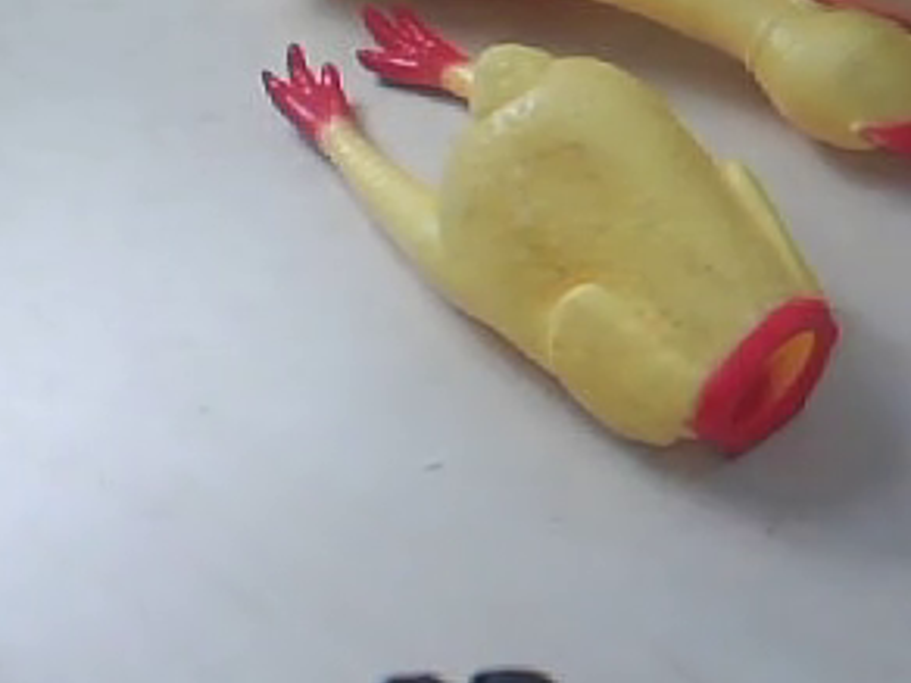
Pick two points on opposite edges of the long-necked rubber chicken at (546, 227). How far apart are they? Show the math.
Actual span: about 8.2 cm
Edges: (472, 314), (660, 97)
Span in the image = sqrt((660 - 472)^2 + (314 - 97)^2) = 287 px
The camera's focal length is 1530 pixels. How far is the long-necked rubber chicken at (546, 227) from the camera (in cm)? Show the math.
Distance = focal length * actual span / span in the image = 1530 * 8.2 / 287 = 43.7 cm
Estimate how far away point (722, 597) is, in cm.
41.0
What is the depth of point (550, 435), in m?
0.448
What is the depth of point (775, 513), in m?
0.423
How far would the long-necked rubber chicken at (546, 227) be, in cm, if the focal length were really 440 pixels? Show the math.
Distance = focal length * actual span / span in the image = 440 * 8.2 / 287 = 12.6 cm
